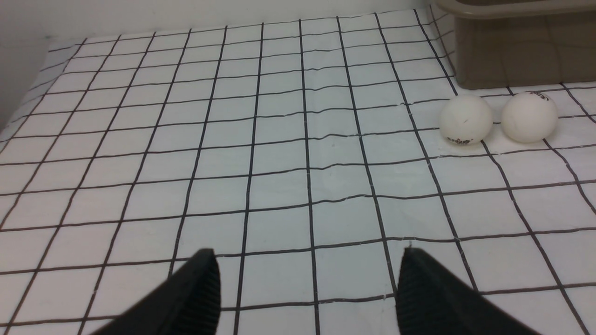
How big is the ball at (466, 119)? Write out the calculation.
Physical size ≈ 3.9 cm
Endpoints: (466, 95), (466, 144)
Apparent size = 144 − 95 = 49 px
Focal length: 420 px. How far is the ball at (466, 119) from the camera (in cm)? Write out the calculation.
Distance from the camera = focal length × physical size / apparent size = 420 × 3.9 / 49 = 33.4 cm
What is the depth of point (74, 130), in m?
0.408
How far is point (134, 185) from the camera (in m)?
0.343
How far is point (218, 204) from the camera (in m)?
0.319
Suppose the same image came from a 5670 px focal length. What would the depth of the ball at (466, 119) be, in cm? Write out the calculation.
Distance from the camera = focal length × physical size / apparent size = 5670 × 3.9 / 49 = 451.3 cm
